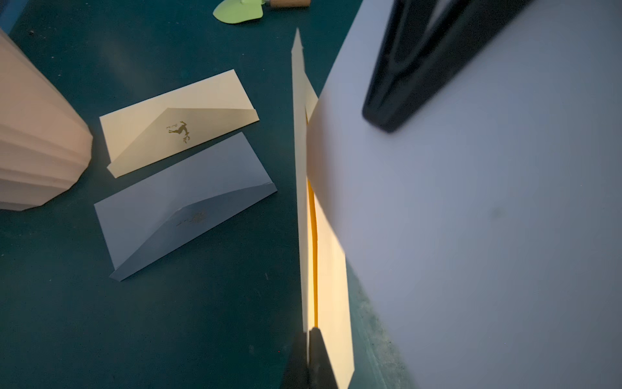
The camera depth at the spot at pixel column 146, row 368 is 23 centimetres.
The camera depth at the spot at pixel column 87, row 59 is 36 centimetres.
The camera depth at the spot at pixel column 173, row 369 is 23 centimetres.
The camera depth at the spot at pixel column 223, row 87 is 35 centimetres.
The camera depth at the spot at pixel column 266, row 149 is 32 centimetres.
The camera depth at the spot at pixel column 168, row 376 is 23 centimetres.
Between the spot at pixel column 87, row 59 and the spot at pixel column 168, row 376, the distance is 47 centimetres.
The 3D distance between the spot at pixel column 173, row 369 and the spot at pixel column 146, row 368 comes to 3 centimetres.
